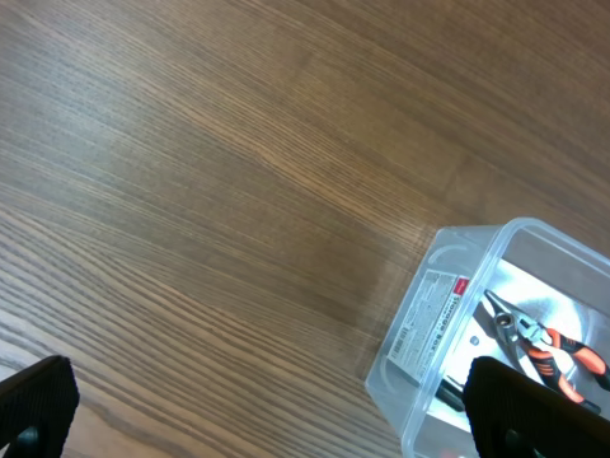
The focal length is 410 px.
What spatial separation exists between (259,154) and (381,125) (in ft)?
0.35

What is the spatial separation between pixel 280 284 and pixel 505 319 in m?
0.22

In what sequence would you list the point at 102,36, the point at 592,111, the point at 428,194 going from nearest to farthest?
the point at 102,36 < the point at 428,194 < the point at 592,111

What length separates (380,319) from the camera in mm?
368

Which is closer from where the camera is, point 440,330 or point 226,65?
point 440,330

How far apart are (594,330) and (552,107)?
0.725ft

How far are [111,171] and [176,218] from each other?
6.0cm

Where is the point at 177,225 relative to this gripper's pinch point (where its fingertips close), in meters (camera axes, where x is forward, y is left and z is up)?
(0.225, 0.093, 0.037)

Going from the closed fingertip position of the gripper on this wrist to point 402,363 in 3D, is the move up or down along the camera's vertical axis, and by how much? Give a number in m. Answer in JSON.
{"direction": "down", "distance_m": 0.068}

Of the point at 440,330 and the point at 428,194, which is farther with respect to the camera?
the point at 428,194

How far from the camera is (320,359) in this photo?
356 millimetres

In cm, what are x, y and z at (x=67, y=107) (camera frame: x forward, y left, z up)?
(29.5, 17.7, 9.1)

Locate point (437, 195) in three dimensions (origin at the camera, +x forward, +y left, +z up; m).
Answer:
(0.374, -0.116, 0.030)

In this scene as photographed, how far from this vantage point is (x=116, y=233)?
1.013 feet

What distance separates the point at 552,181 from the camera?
1.319ft

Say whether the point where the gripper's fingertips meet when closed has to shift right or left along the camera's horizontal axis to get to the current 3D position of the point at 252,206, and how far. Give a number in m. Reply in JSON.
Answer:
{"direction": "left", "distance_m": 0.035}

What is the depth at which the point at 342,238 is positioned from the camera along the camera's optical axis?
35.4 cm

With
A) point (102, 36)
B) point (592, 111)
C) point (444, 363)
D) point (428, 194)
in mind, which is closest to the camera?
point (444, 363)

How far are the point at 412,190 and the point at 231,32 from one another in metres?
0.20

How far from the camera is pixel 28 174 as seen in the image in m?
0.29

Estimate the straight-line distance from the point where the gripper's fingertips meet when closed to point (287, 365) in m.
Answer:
0.27

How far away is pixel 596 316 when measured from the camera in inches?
16.69

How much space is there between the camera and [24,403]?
0.07 meters

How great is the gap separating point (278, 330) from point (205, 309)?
0.06m

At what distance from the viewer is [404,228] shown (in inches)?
14.49

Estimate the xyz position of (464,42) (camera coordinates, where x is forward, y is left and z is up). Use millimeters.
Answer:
(372, -139, 163)

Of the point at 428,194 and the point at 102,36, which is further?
the point at 428,194
